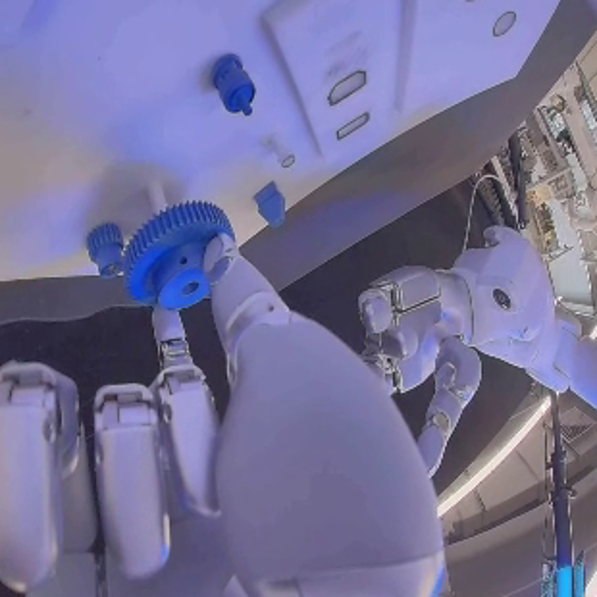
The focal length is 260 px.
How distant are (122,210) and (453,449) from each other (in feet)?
4.989

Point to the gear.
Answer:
(178, 253)

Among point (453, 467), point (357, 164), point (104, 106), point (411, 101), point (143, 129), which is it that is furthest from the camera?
point (453, 467)

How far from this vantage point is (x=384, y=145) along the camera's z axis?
0.763ft

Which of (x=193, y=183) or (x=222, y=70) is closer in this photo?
(x=222, y=70)

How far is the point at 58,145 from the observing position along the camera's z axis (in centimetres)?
6.6

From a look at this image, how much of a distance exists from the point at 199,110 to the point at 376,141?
0.163 meters

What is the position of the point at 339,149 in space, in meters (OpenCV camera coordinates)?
(0.034, -0.090, 0.190)

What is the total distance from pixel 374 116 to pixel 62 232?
0.203 m

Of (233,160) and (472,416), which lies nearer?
(233,160)

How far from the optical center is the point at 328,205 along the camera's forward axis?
12.32 inches

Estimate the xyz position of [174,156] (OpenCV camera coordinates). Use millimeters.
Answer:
(-60, -60, 117)

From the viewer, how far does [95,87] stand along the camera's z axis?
6.2 cm

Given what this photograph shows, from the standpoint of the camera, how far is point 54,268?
11.3cm

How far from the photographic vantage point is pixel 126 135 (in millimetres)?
88

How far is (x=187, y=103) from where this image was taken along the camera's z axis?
0.315 ft

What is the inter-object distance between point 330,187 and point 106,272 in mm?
218

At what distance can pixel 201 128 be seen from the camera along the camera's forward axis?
0.113m
